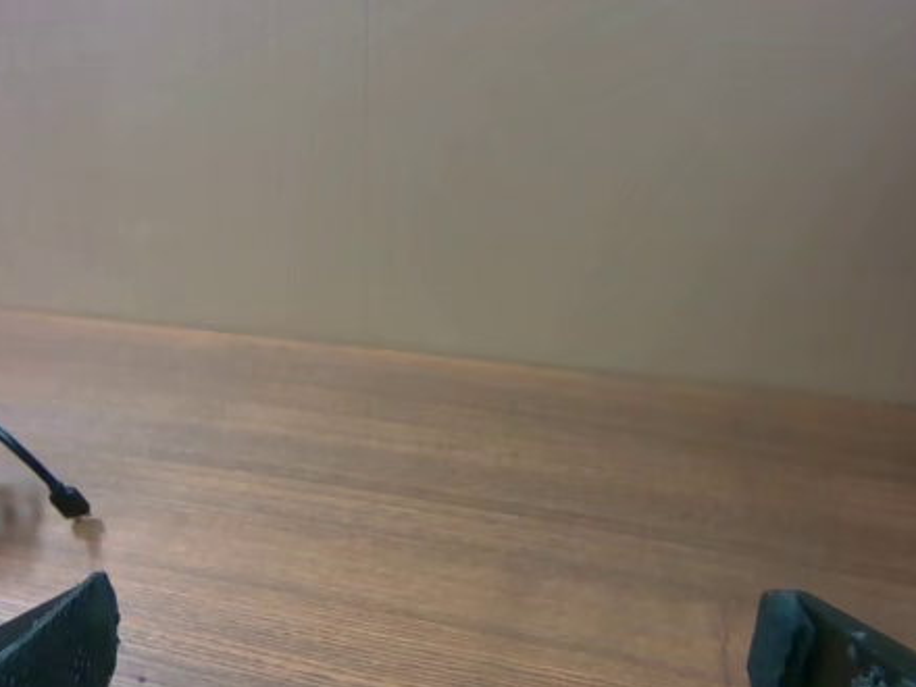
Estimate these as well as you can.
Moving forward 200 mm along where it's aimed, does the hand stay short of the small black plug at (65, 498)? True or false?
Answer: true
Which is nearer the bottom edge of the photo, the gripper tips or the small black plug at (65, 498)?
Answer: The gripper tips are closer to the bottom edge than the small black plug at (65, 498).
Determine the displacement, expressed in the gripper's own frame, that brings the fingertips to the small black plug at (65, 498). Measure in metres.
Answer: The gripper should go 0.230 m to the left, 0.165 m down and 0.262 m forward.
